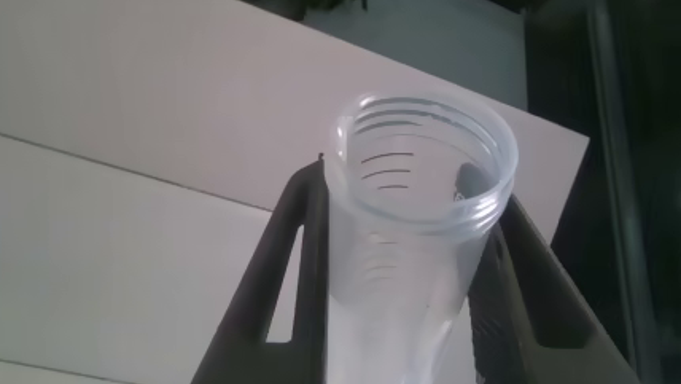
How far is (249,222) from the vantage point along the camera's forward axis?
109.8cm

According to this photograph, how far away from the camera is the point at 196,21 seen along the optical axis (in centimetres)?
104.9

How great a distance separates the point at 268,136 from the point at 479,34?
3.39 metres

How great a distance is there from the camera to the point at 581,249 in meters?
3.46

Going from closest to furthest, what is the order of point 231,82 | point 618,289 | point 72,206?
1. point 72,206
2. point 231,82
3. point 618,289

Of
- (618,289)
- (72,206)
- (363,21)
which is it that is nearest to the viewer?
(72,206)

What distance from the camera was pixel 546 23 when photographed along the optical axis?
14.141 ft

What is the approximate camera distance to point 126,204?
1.02 metres

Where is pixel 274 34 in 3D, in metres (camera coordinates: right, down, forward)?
(-0.136, -0.327, 1.085)

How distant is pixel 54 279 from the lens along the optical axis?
916 mm

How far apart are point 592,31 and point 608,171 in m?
1.15

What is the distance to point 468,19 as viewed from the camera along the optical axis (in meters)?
4.04

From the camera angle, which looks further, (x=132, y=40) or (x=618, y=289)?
(x=618, y=289)

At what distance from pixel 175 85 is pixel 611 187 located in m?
3.25

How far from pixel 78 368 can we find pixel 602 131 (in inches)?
143.29

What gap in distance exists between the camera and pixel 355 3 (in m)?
3.68

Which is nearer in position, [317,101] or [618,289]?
[317,101]

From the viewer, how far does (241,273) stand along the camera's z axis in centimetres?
104.7

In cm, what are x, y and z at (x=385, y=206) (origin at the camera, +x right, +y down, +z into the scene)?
(0.8, 0.3, 9.1)

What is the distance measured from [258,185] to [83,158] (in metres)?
0.35

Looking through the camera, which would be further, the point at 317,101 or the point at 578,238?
the point at 578,238

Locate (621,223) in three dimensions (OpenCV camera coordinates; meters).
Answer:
(1.857, 0.211, 3.355)

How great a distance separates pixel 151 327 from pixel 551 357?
0.97 meters
